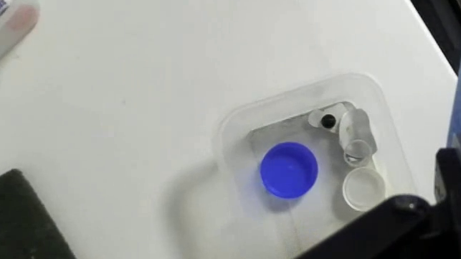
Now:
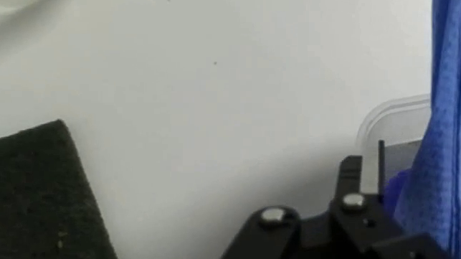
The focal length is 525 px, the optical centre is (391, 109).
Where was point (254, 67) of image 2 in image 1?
[156, 99]
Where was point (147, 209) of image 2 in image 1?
[93, 221]
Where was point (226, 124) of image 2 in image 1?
[141, 148]
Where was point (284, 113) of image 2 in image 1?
[186, 132]
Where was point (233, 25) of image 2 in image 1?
[134, 66]
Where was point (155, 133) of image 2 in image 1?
[88, 164]
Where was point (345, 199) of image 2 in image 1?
on the gripper
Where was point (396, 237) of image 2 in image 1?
on the gripper
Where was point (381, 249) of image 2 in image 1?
on the gripper
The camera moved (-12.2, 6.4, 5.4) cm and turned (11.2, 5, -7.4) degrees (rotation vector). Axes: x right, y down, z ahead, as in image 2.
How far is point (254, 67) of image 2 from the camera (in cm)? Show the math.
Match in image 1: (156, 99)
Lens distortion: small
Corrected for the turn = (156, 99) rotated by (-11.2, -5, 7.4) degrees = (93, 169)
Shift in x = 93 - 254 = -161 px
Pixels from centre = 93 - 391 = -298 px
Depth = (focal length * move right - pixels from centre * move ahead) / shift = (525 * (-12.2) - (-298) * 5.4) / (-161) = (-6405 - (-1609.2)) / (-161) = -4795.8 / (-161) = 29.8 cm
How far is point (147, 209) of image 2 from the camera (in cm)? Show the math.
Match in image 1: (93, 221)
Lens distortion: small
Corrected for the turn = (93, 221) rotated by (-11.2, -5, 7.4) degrees = (-12, 296)
Shift in x = -12 - 147 = -159 px
Pixels from centre = -12 - 391 = -403 px
Depth = (focal length * move right - pixels from centre * move ahead) / shift = (525 * (-12.2) - (-403) * 5.4) / (-159) = (-6405 - (-2176.2)) / (-159) = -4228.8 / (-159) = 26.6 cm
